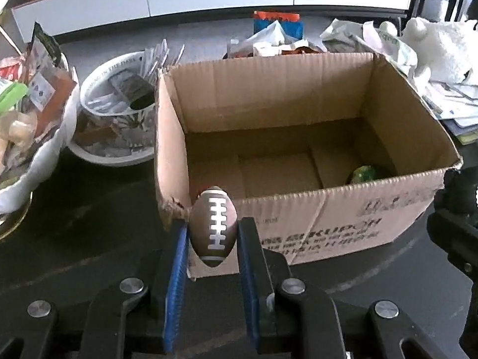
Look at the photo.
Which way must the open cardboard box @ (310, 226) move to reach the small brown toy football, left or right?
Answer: left
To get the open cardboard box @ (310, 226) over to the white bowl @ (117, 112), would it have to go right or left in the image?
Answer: left
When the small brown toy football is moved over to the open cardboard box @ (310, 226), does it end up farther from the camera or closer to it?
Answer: farther
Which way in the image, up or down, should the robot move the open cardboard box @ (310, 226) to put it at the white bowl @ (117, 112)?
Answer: up
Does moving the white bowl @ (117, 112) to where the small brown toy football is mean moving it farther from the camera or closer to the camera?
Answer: closer
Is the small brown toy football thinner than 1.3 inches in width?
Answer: yep
